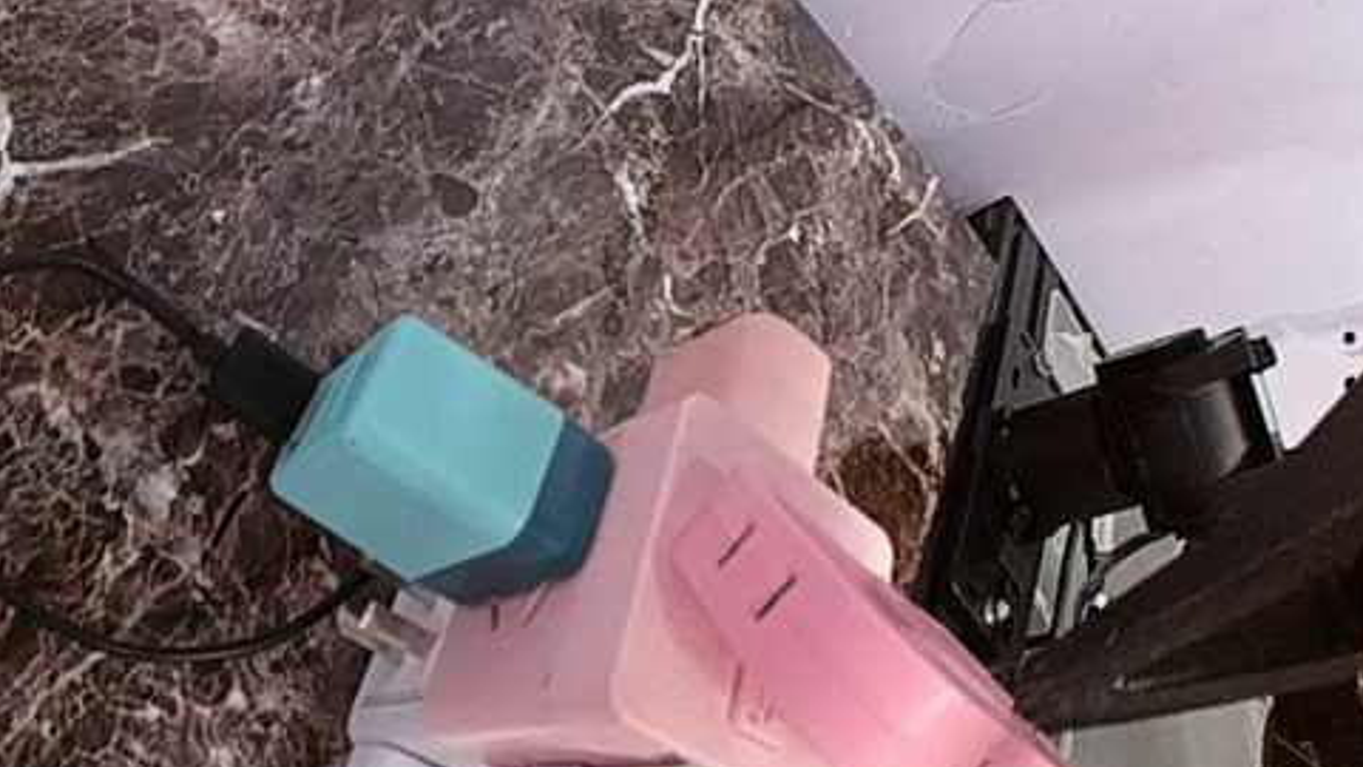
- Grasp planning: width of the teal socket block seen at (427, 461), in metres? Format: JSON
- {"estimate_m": 0.05}
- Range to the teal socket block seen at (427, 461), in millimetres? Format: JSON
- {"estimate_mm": 146}
